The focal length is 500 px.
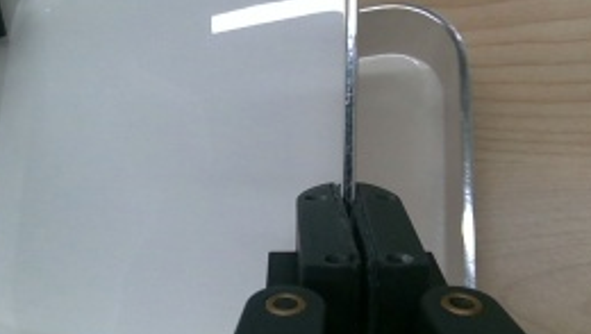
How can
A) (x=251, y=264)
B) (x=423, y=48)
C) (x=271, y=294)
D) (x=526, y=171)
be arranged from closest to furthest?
(x=271, y=294), (x=251, y=264), (x=526, y=171), (x=423, y=48)

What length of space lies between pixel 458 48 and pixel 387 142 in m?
0.04

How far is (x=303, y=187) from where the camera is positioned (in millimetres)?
131

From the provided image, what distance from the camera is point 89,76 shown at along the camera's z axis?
0.586 feet

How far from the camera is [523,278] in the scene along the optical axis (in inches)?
5.56

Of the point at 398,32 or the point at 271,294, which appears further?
the point at 398,32

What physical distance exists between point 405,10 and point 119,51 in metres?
0.10

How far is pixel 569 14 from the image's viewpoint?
17.3cm

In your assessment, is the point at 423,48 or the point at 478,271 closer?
the point at 478,271

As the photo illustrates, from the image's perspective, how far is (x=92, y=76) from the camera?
0.18 metres

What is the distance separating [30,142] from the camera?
186 mm

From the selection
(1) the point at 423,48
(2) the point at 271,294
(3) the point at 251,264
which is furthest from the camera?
(1) the point at 423,48

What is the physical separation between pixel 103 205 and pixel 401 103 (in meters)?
0.11

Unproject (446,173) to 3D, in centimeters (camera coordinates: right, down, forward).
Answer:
(5.0, 0.2, 16.2)

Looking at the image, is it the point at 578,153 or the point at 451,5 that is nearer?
the point at 578,153

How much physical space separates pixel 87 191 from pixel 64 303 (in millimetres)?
39

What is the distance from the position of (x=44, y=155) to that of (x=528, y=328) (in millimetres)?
172

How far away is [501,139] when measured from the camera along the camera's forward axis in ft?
0.53

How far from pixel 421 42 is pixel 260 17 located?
6.1 centimetres

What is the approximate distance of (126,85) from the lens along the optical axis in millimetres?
172

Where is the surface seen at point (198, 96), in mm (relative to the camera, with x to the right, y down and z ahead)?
(-30, -22, 158)

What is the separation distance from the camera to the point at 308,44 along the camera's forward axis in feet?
0.46

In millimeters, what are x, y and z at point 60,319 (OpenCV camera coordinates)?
(-80, 52, 166)
